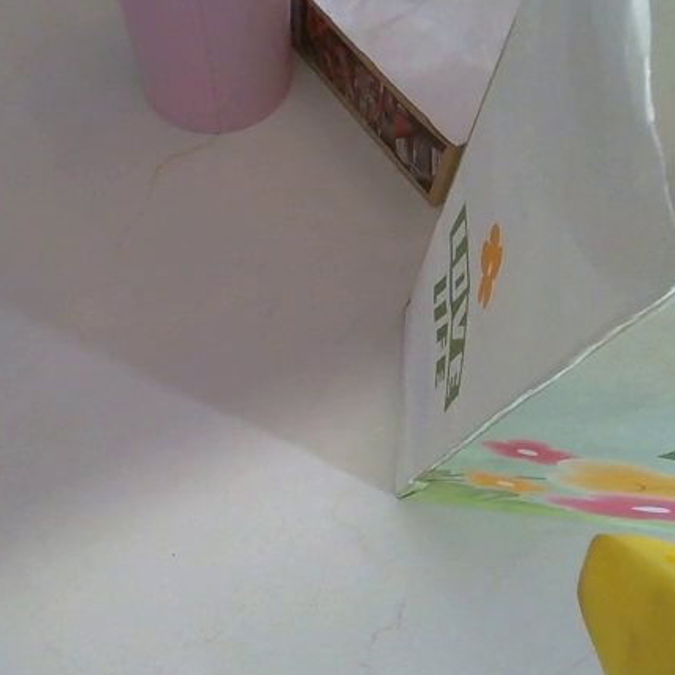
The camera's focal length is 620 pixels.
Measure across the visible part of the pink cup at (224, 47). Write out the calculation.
Real size: about 9.6 cm
Endpoints: (133, 47), (289, 47)
Size in the image = 289 - 133 = 156 px
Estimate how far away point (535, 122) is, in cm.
13.4
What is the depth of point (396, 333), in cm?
35.2
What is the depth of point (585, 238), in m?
0.105
